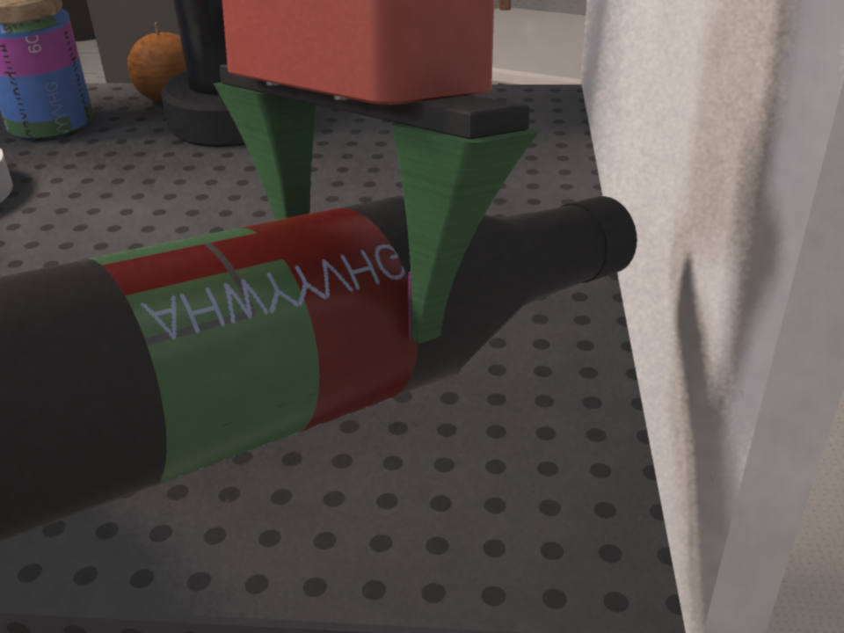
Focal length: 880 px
What's the distance from my viewpoint to the bottle at pixel (249, 340) (centimetres)? Leave out the unit. 21.5
Between point (28, 83) and point (388, 115), which is at greater depth? point (28, 83)
How far does the camera sit from point (148, 78) (centimetres)? Leave out the unit. 72.8
Distance of point (766, 563) from camera < 60 cm? Yes.
Figure out the depth difference between point (577, 576) and the closer point (32, 329)
(in centimetres) Leave out the unit. 15.1
How far does point (96, 462) lie from the point of view of this shot (centimetres)? Leave out the unit. 19.6
